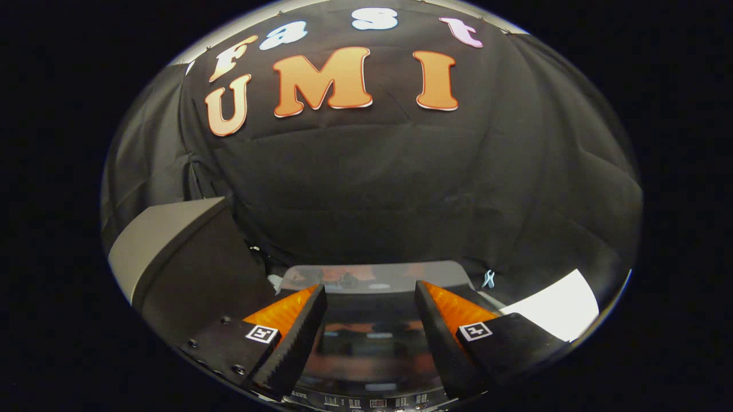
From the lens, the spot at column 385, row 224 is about 813 millimetres away.
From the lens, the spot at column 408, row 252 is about 895 millimetres away.
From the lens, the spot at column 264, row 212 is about 854 millimetres away.
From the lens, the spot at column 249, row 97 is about 514 millimetres away.
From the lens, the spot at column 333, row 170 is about 696 millimetres away.
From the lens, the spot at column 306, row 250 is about 962 millimetres away.
